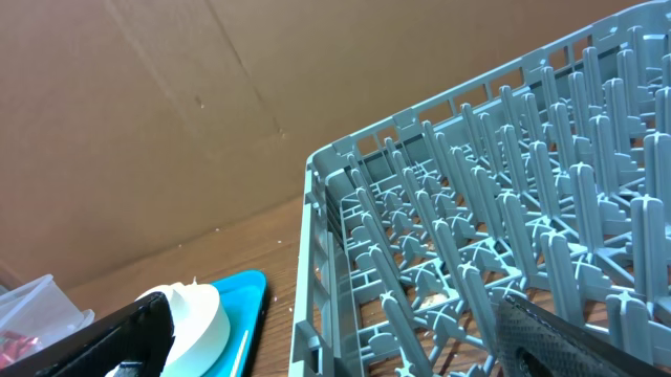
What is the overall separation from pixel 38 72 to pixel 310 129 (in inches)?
18.73

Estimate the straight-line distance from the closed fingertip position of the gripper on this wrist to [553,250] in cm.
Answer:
16.2

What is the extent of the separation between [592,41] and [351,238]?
38.2 cm

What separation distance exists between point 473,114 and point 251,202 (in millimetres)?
431

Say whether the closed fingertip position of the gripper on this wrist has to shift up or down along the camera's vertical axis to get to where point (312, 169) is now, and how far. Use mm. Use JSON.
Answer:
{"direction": "up", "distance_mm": 60}

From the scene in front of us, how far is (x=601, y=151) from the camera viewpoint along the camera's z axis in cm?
28.8

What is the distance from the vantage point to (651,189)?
0.243 meters

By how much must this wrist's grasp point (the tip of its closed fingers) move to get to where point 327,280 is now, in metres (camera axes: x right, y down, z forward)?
(-0.004, 0.045, 0.198)

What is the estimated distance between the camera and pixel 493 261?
0.295 metres

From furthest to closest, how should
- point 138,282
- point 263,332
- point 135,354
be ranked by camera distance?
point 138,282, point 263,332, point 135,354

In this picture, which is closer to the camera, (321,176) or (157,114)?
(321,176)

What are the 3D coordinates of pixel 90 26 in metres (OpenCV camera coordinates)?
(-0.386, -0.256, 0.537)

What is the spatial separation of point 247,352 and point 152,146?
0.450 m

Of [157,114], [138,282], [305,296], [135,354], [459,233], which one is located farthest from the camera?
[138,282]

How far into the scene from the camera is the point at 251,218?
2.189ft

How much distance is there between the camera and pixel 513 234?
0.260 m

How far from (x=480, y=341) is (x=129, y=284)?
66.3 cm

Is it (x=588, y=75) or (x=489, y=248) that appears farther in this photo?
(x=588, y=75)

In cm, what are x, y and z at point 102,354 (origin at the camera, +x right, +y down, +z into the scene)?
(-4.6, 3.4, 6.8)

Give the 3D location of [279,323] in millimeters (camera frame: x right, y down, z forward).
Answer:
(-59, 150, 375)

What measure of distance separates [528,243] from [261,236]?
42.0cm

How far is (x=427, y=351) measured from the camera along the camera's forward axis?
0.262 m

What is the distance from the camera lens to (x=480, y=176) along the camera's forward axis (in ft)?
1.005

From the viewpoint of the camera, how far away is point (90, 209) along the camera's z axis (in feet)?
2.305

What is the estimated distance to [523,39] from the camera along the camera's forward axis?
50.9 centimetres

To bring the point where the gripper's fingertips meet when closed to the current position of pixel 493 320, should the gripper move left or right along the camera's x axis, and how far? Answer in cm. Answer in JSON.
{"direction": "right", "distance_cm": 10.2}

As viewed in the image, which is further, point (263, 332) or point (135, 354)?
point (263, 332)
